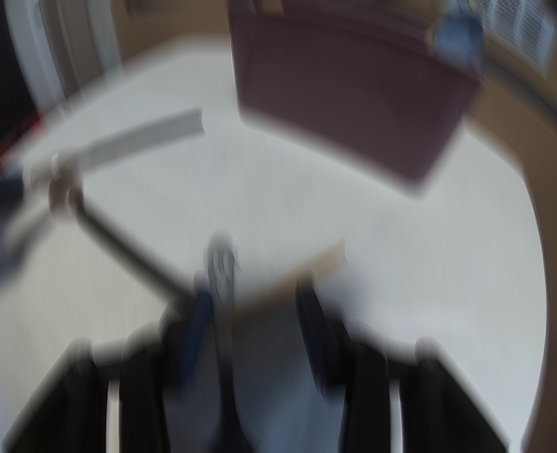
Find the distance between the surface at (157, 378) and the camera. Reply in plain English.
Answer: Roughly 2.4 inches.
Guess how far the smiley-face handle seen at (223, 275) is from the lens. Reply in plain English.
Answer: Roughly 5.1 inches.
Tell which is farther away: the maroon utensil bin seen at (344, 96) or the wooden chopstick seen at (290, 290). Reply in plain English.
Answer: It would be the maroon utensil bin.
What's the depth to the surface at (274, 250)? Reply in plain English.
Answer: It's roughly 5.5 inches from the lens.
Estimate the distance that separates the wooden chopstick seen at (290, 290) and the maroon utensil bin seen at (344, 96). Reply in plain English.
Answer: Looks like 5.0 inches.
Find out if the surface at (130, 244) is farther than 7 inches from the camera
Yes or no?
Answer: No.
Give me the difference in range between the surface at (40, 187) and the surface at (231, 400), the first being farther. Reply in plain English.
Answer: 2.3 inches.
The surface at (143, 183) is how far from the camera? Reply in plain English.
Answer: Maybe 6.3 inches.
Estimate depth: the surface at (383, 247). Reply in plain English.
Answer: Around 5.8 inches.
